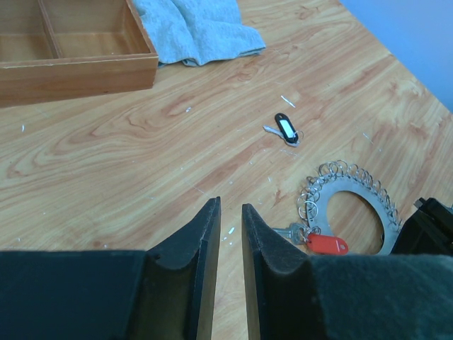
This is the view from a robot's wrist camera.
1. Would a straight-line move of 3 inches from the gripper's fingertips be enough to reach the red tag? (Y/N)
N
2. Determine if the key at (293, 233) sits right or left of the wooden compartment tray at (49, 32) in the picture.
right
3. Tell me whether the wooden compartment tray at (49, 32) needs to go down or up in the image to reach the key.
down
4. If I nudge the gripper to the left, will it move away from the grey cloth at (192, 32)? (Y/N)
N
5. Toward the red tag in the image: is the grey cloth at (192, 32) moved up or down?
down
